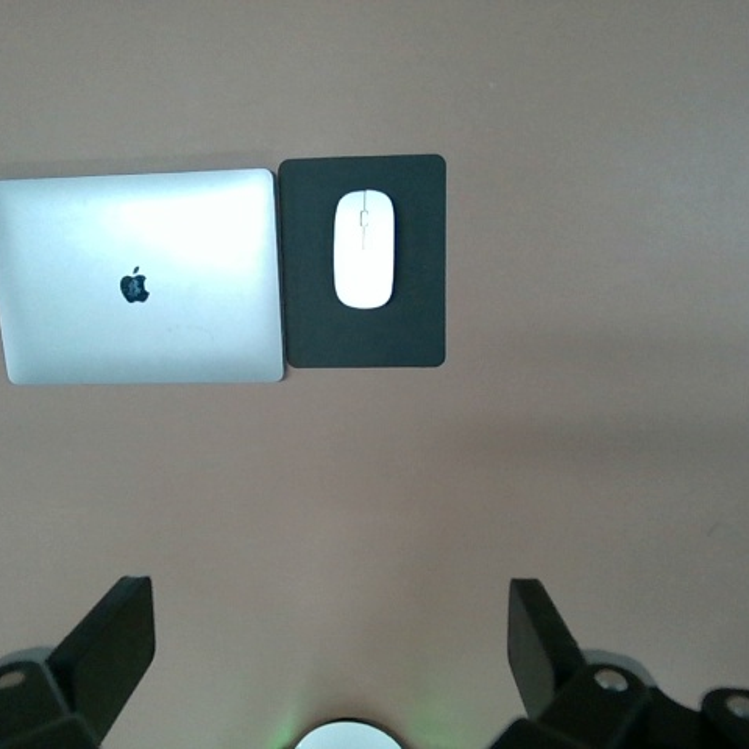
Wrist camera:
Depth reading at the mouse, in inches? Looks like 23.2 inches.
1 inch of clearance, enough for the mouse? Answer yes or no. no
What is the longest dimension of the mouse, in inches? I'd say 4.5 inches.
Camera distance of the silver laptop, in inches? 24.3 inches or so.
